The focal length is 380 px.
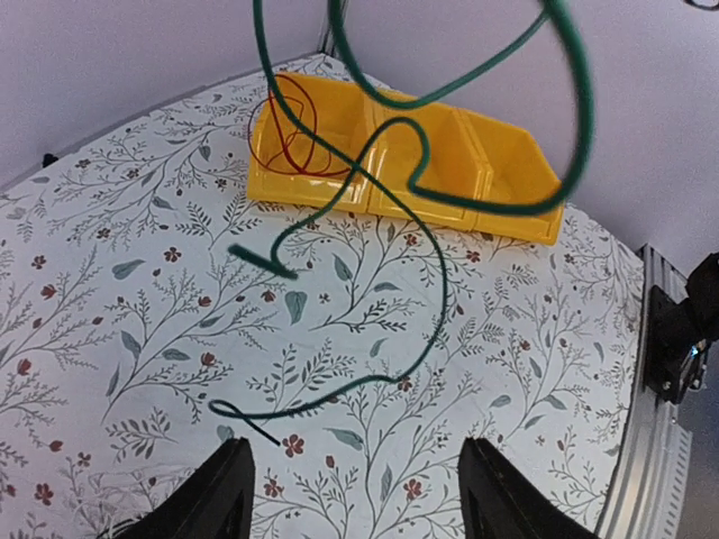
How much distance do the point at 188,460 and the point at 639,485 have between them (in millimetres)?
430

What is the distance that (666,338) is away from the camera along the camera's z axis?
38.9cm

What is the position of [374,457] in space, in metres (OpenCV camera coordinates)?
(0.014, 0.145, 0.263)

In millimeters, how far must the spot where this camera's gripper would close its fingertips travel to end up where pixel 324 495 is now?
184

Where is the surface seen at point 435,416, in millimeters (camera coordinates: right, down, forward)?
(65, 125, 294)

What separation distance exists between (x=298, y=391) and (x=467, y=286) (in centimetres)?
20.6

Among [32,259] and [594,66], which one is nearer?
[32,259]

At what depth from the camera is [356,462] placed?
25.8 cm

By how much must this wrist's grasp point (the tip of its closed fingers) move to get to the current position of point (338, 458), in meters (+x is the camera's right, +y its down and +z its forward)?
(-0.013, 0.091, 0.163)

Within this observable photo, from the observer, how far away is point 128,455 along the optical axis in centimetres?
21.7

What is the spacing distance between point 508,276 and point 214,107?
17.47 inches

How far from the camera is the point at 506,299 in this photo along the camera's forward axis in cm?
39.1

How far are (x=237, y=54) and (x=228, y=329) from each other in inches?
19.00

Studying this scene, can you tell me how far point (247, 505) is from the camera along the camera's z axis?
86mm

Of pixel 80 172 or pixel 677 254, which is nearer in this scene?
pixel 80 172

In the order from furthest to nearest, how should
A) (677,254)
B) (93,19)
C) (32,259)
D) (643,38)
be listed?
(677,254) > (643,38) > (93,19) > (32,259)

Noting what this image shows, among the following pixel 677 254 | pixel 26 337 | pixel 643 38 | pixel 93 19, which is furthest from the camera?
pixel 677 254

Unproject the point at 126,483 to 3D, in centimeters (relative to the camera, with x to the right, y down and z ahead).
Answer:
(-16.0, 15.3, 20.4)

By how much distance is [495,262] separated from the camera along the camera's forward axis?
421 millimetres

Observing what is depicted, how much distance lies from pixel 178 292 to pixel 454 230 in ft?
1.00

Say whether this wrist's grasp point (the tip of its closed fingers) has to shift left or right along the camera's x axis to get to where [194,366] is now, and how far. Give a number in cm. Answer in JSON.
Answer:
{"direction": "left", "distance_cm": 12.5}

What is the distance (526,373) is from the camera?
0.34 metres

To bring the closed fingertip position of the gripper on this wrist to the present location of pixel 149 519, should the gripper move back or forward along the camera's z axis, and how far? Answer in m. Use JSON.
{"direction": "back", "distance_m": 0.040}

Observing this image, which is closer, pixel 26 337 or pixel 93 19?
pixel 26 337

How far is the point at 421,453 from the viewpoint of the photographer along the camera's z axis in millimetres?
272

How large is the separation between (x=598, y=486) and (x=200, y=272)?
0.43 m

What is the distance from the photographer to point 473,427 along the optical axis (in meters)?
0.29
